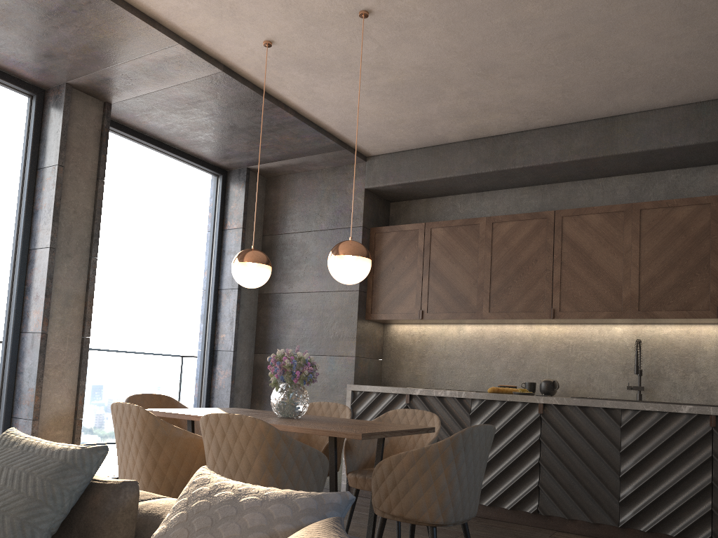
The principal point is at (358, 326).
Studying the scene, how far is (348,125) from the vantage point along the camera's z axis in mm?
5043

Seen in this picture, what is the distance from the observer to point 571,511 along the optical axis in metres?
4.40

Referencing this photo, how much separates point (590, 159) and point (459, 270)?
1329 mm

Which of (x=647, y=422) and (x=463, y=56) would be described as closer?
(x=463, y=56)

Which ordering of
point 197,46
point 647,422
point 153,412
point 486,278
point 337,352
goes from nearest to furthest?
point 153,412, point 197,46, point 647,422, point 486,278, point 337,352

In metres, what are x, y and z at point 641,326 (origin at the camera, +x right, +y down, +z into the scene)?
(2.19, 0.00, 4.80)

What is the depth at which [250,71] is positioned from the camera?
423 centimetres

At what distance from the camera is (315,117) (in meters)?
4.92

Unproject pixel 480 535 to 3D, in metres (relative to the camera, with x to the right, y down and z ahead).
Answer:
(0.82, 1.42, 4.18)

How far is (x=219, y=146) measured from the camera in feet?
18.2

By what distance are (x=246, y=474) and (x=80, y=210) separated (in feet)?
9.71

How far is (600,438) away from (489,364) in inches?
50.7

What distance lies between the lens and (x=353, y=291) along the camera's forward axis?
565 centimetres

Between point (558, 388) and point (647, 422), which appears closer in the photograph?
point (647, 422)

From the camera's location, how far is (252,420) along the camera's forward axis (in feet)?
8.27

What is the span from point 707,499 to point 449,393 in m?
1.88

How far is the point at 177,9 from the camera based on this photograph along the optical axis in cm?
354

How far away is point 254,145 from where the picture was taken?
5461mm

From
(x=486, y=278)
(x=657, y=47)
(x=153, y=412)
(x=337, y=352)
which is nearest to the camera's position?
(x=153, y=412)

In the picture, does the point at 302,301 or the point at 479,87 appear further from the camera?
the point at 302,301

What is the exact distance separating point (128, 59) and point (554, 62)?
2740 mm

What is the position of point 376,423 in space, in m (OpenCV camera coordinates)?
(0.10, 0.54, 3.41)

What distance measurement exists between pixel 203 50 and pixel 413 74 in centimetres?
138
